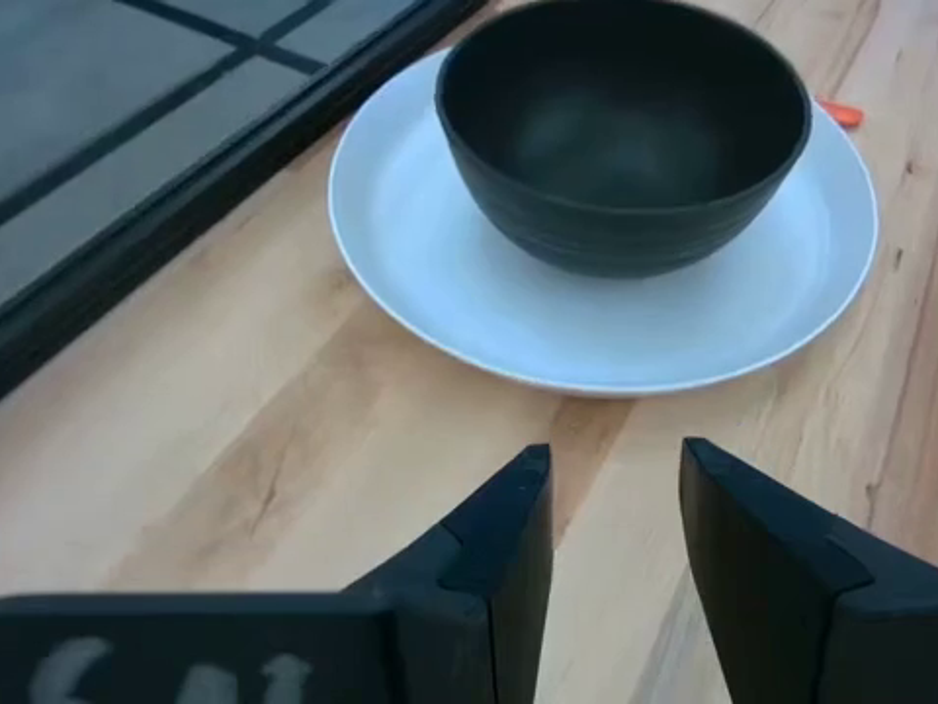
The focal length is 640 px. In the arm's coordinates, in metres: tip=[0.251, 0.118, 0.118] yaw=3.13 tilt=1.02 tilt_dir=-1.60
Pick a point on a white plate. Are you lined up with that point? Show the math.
White plate: at (677, 331)
Going straight down, the gripper lands at: (572, 650)
Gap right in the picture ≈ 0.046 m
Gap up in the picture ≈ 0.126 m
Picture right, in the arm's axes = (cos(yaw), sin(yaw)) = (cos(3.13), sin(3.13)) = (-1.000, 0.012)
Picture up, in the arm's axes = (-sin(yaw), cos(yaw)) = (-0.012, -1.000)
Move = gap right × picture right + gap up × picture up = 0.046 × (-1.000, 0.012) + 0.126 × (-0.012, -1.000) = (-0.048, -0.125) m
Target = tip + move = (0.251, 0.118) + (-0.048, -0.125) = (0.203, -0.007) m
Distance to move = √((-0.048)² + (-0.125)²) = 0.134 m
Lined up (within 0.02 m)? 0.134 ≥ 0.02, so no
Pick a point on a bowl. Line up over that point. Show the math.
Bowl: at (624, 106)
Going straight down, the gripper lands at: (572, 650)
Gap right in the picture ≈ 0.025 m
Gap up in the picture ≈ 0.240 m
Picture right, in the arm's axes = (cos(yaw), sin(yaw)) = (cos(3.13), sin(3.13)) = (-1.000, 0.012)
Picture up, in the arm's axes = (-sin(yaw), cos(yaw)) = (-0.012, -1.000)
Move = gap right × picture right + gap up × picture up = 0.025 × (-1.000, 0.012) + 0.240 × (-0.012, -1.000) = (-0.028, -0.240) m
Target = tip + move = (0.251, 0.118) + (-0.028, -0.240) = (0.223, -0.122) m
Distance to move = √((-0.028)² + (-0.240)²) = 0.242 m
Lined up to begin with (within 0.02 m)? 0.242 ≥ 0.02, so no
